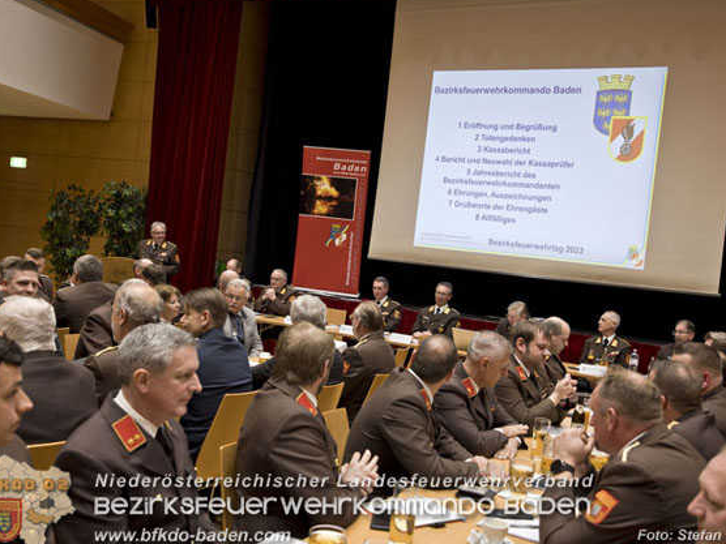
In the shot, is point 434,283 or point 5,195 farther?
point 5,195

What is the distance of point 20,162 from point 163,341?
11.1m

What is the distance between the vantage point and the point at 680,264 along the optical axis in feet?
25.0

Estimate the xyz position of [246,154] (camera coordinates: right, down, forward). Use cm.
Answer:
(-191, -193, 1090)

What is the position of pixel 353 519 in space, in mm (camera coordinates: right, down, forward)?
(-31, 818, 2180)

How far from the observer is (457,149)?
28.8ft

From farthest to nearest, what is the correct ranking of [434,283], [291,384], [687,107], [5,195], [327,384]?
[5,195] > [434,283] > [687,107] > [327,384] > [291,384]

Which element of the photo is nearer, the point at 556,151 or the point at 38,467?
the point at 38,467

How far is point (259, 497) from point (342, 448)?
40.4 inches

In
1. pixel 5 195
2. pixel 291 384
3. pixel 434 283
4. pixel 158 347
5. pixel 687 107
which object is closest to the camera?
pixel 158 347

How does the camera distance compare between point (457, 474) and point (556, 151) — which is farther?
point (556, 151)

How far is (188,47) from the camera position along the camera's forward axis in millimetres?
10334

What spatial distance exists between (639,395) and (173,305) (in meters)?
3.41

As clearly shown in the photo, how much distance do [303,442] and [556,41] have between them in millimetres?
7416

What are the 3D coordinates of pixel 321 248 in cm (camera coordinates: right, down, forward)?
(-61, -35, 993)

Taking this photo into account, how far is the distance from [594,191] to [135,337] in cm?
696

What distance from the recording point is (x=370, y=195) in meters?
10.3

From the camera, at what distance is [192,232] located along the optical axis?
10.2 metres

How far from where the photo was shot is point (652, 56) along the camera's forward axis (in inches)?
302

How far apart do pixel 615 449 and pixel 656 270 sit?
6088 millimetres

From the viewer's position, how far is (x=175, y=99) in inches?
410

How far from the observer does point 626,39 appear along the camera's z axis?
7.81m

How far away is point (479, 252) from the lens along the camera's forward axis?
8.68 meters
